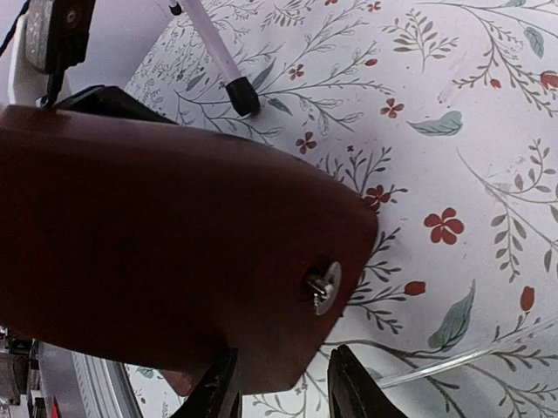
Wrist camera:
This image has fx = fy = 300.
**How far away from the viewer does the spot at <233, 273> sit, in centimetres? Number only.**
8.5

**Not the pixel distance, the real one: how far is the spot at <248, 237> from the spot at <475, 232>, in centimetres? Number only.**
9.2

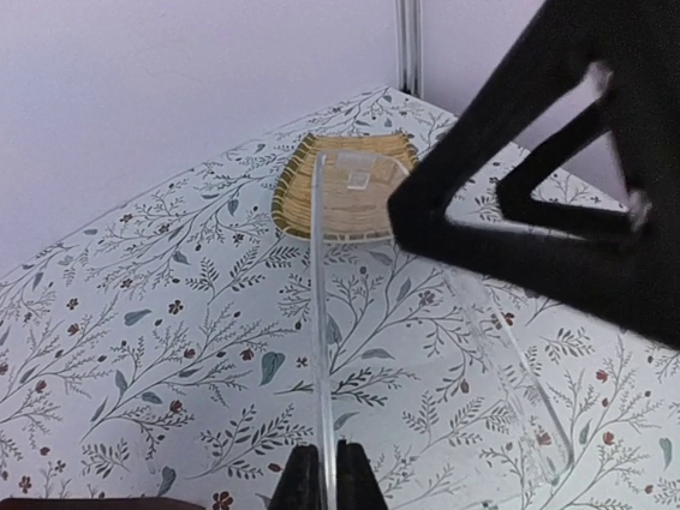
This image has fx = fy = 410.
**How far away from the viewer does the spot at <389, 457> sit, in centimetres? Number only.**
27.2

**Not the pixel distance, the real one: how far is the spot at <212, 155> from the spot at <524, 358>, in centimetres? Number only.**
49.0

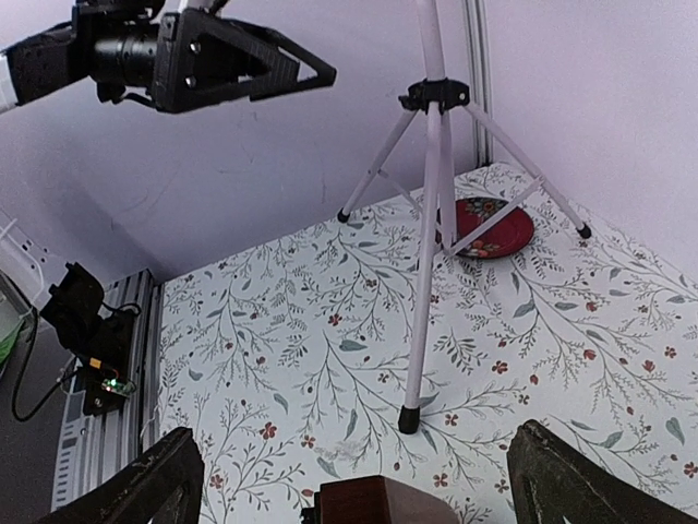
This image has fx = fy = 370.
**How far away from the viewer does the spot at <290, 496> sit, in centimetres? Number only.**
29.0

**Not the pixel distance, the real one: how far is the spot at <347, 472> from the spot at <290, 496>, in centimetres? Number only.**
5.8

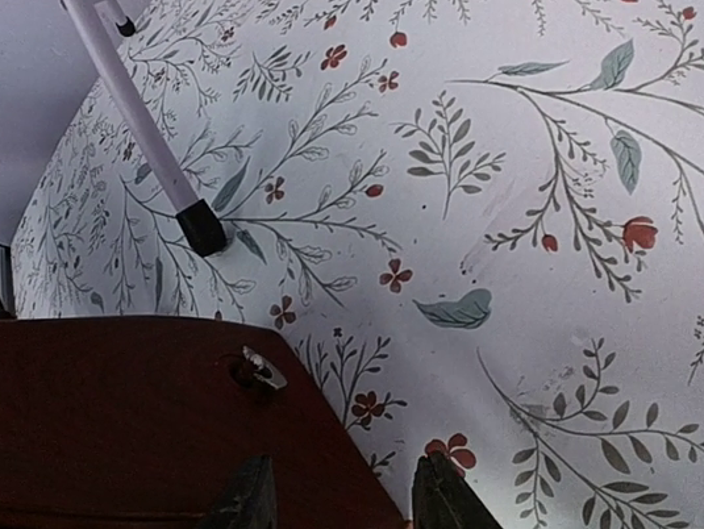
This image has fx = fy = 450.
**How far away from the viewer does the spot at <353, 340> sit, in centimetres? Number only.**
16.8

**Not the pixel distance, the real one: how far is the spot at <353, 340> from the spot at <570, 4>, in centimetres? Number only.**
16.7

